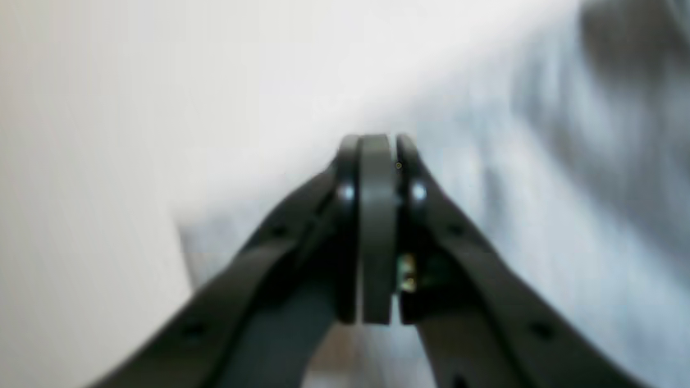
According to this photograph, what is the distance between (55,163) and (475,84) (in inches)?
8.92

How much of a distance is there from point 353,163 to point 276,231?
0.083 feet

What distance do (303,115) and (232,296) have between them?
0.485ft

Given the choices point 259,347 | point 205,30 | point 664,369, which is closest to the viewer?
point 259,347

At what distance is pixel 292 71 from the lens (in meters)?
0.213

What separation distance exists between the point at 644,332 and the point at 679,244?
0.034 metres

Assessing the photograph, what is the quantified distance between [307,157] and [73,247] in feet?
0.460

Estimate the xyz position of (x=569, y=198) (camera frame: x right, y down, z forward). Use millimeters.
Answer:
(85, 2, 163)

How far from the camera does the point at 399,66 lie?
194 mm

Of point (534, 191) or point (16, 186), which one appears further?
point (16, 186)

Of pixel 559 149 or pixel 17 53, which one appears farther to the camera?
pixel 17 53

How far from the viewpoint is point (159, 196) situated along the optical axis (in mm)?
232

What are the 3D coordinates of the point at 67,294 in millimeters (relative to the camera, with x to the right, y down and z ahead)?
(-145, 53, 244)

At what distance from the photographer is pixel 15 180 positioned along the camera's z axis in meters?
0.263

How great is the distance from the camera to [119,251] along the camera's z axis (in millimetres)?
237

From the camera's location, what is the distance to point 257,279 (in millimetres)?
75

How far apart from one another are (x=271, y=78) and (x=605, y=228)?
0.159 m

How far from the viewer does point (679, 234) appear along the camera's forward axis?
149 mm

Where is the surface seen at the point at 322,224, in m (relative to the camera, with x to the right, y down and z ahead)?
(-0.004, 0.006, 0.094)

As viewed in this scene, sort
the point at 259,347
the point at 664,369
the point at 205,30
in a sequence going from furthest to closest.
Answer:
the point at 205,30
the point at 664,369
the point at 259,347

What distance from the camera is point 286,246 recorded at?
0.277ft

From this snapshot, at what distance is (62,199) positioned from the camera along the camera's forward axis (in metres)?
0.251
